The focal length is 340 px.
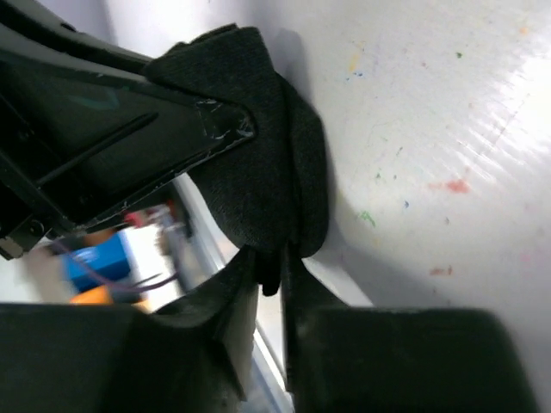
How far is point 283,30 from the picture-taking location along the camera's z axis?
0.126 metres

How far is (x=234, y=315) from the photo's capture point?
0.078 metres

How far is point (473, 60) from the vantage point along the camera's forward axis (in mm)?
70

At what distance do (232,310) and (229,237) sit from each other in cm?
7.4

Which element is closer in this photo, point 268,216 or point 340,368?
point 340,368

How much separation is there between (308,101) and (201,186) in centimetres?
5.6

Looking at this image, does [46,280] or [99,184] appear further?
[46,280]

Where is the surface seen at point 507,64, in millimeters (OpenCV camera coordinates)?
(43, -27, 65)

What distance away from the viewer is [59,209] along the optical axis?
12.4cm

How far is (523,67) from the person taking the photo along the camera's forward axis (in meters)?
0.062

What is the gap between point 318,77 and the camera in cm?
11.8

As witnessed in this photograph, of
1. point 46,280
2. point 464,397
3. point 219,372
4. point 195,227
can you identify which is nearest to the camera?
point 464,397

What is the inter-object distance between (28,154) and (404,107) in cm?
12.6

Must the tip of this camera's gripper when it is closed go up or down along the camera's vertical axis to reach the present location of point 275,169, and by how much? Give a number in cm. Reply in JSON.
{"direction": "up", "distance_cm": 3.2}

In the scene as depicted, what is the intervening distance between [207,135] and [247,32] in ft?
0.126

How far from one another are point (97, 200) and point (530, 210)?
142 mm

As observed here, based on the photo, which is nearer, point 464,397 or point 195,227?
point 464,397

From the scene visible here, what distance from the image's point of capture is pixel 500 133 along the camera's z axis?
7.0 centimetres

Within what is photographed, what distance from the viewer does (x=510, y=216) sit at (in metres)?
0.074

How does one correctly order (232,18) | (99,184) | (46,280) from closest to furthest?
(99,184) < (232,18) < (46,280)

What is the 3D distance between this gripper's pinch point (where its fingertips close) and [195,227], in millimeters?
307

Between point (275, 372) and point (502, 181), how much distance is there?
0.272 meters

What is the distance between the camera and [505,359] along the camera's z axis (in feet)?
0.100

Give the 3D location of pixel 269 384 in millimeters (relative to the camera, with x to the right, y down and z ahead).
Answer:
(-12, 164, 307)

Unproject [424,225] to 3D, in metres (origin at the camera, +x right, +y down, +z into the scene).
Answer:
(0.041, 0.006, 0.097)

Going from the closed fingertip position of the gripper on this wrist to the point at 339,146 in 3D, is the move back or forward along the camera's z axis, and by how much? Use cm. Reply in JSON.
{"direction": "back", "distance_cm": 2.9}

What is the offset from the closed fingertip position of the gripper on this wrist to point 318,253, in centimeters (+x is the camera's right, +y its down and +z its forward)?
(2.3, 0.5, 1.1)
